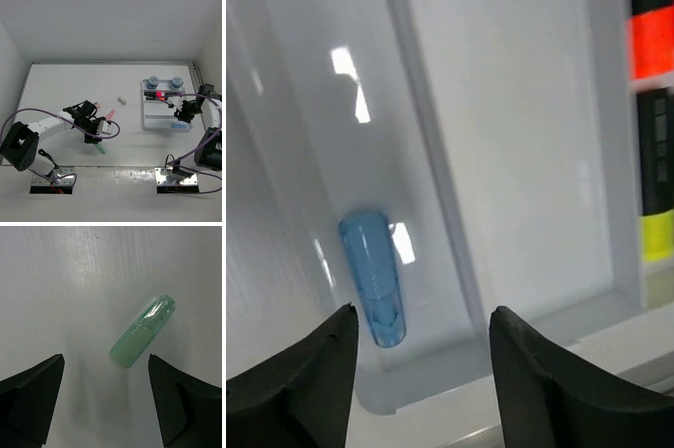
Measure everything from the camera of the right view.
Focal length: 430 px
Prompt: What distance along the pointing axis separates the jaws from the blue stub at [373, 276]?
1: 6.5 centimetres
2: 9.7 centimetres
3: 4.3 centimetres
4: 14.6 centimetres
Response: 1

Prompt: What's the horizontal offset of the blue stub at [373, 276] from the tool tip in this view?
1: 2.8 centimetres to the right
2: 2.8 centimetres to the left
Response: 2

